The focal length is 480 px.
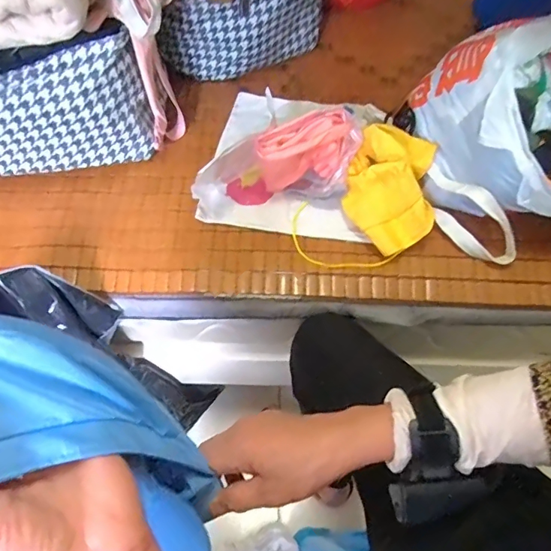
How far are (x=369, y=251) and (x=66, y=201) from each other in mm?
482

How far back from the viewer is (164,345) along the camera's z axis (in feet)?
2.679

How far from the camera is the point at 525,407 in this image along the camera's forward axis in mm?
356

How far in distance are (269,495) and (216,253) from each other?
404 mm

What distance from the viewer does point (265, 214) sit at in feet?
2.408

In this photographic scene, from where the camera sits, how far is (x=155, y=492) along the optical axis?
1.146 feet

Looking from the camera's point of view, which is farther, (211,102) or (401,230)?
(211,102)

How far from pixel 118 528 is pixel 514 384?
0.983ft

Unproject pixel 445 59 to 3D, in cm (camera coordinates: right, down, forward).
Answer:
(26.3, -33.4, 74.5)

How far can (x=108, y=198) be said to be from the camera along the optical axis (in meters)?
0.772

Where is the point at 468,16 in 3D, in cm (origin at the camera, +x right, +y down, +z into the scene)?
(38.7, -52.0, 96.8)

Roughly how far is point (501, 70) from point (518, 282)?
0.299 meters

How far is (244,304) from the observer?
0.706 m

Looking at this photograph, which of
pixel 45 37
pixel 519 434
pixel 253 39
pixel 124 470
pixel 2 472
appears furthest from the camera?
pixel 253 39

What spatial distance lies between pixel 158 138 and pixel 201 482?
1.865 ft

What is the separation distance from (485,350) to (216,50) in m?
0.698

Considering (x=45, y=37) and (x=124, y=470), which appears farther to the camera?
(x=45, y=37)

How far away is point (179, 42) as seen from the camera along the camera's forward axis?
86.9cm

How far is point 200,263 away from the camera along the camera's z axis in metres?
0.705

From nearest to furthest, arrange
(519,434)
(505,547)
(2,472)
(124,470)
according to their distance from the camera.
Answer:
1. (2,472)
2. (124,470)
3. (519,434)
4. (505,547)

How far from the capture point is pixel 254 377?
2.901 ft

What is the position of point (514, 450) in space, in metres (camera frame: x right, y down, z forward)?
(0.182, 0.133, 0.365)

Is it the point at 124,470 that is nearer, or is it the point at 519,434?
the point at 124,470
